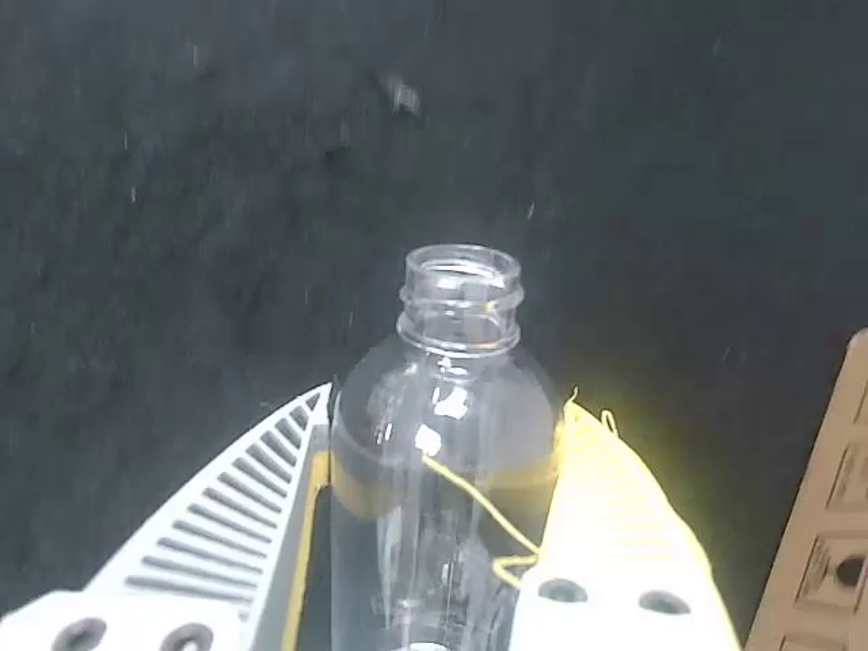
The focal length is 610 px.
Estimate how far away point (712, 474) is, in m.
0.20
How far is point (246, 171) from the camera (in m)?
0.21
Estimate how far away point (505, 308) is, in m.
0.11
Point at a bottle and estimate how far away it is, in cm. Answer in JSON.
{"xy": [450, 392], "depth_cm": 10.6}
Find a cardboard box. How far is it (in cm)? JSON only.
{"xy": [815, 600], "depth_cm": 17.9}
